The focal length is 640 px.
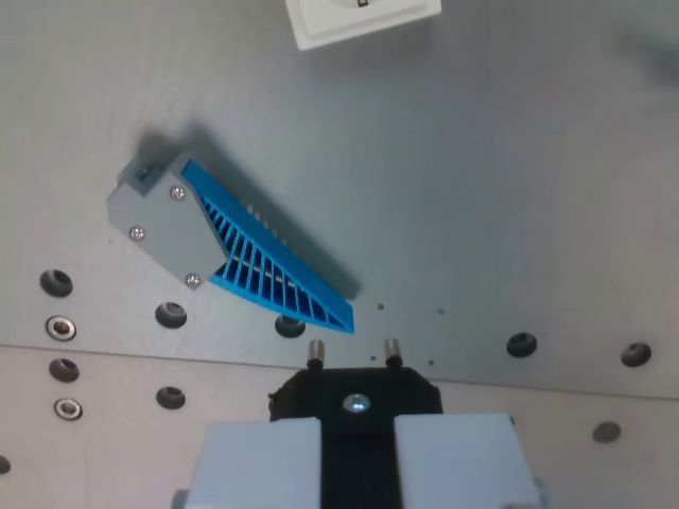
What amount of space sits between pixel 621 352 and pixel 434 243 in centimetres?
14.0

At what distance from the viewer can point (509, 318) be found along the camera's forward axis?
15.07 inches

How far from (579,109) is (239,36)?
0.17 metres

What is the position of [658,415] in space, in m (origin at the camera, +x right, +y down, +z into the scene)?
(0.203, 0.100, 0.418)

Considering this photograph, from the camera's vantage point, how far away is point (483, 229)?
1.170 ft

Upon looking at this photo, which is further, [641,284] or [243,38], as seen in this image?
[641,284]

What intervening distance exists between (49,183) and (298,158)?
133 mm

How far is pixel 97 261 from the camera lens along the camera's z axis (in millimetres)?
364

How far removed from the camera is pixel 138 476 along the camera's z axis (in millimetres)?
437

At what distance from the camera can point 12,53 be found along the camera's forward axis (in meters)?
0.31

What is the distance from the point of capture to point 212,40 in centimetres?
31.1

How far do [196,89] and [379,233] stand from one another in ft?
0.40

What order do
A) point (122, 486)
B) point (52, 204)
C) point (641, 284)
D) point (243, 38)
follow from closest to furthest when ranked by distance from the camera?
point (243, 38), point (52, 204), point (641, 284), point (122, 486)

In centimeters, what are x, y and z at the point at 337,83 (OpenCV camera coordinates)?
(-0.2, -8.8, 32.0)

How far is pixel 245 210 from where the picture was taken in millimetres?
342

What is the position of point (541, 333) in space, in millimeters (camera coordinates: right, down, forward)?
(120, 44, 388)

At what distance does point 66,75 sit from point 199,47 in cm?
6.8

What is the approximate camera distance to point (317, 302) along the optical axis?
0.35 m

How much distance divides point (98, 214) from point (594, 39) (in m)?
0.27

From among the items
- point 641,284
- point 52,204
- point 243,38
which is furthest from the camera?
point 641,284

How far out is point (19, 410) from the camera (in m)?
0.41

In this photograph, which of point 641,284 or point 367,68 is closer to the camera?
point 367,68

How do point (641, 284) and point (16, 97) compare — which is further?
point (641, 284)
